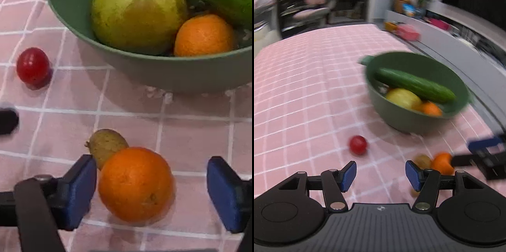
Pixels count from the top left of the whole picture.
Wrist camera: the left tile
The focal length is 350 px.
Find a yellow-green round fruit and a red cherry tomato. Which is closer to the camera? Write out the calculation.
Yellow-green round fruit: at (139, 9), depth ≈ 21.6 cm
Red cherry tomato: at (33, 66), depth ≈ 25.8 cm
Comparison: 21.6 < 25.8
Closer to the camera: yellow-green round fruit
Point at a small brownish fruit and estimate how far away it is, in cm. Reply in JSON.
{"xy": [108, 143], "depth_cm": 20.8}
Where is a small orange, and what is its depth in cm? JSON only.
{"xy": [205, 36], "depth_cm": 20.8}
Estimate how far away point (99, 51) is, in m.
0.181
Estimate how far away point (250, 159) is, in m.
0.209
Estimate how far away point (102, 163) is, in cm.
20.5
